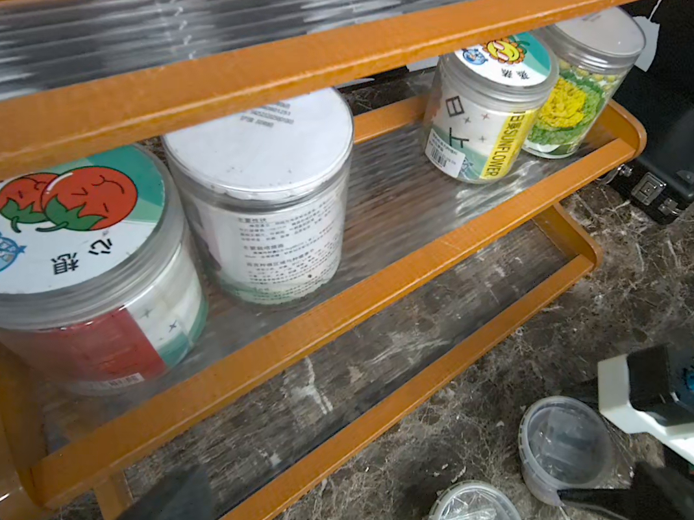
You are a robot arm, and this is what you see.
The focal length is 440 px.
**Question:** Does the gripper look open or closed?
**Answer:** It looks open.

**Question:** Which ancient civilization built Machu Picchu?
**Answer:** The Inca

**Question:** What's the depth to the tomato-lid jar at pixel (45,240)? I need it in inches. Use a full sentence.
**Answer:** The tomato-lid jar at pixel (45,240) appears at a camera distance of 7 inches.

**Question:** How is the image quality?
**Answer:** The scene is bright enough to make out, but fine details look somewhat soft and smeared.

**Question:** What's the distance to the surface at (341,166) from the camera position? I need it in inches. Use a full sentence.
**Answer:** Seen from the camera, the surface at (341,166) lies at a depth of 8 inches.

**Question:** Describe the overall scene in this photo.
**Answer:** An orange-framed rack with clear ridged shelves holds several cylindrical containers with colorful printed labels. The rack stands on a dark, marbled surface, with a couple of small clear plastic containers in front of it. Dark and white parts of some equipment show at the lower right.

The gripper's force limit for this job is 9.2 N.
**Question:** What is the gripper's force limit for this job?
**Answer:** The gripper's force limit is 9.2 N.

